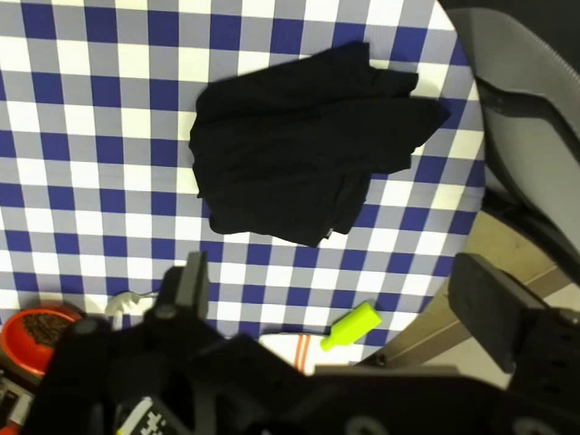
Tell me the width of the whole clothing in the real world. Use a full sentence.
The estimated width of the whole clothing is 38.1 centimeters.
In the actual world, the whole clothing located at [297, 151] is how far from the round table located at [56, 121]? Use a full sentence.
Between the whole clothing and the round table, the distance is 36.2 centimeters.
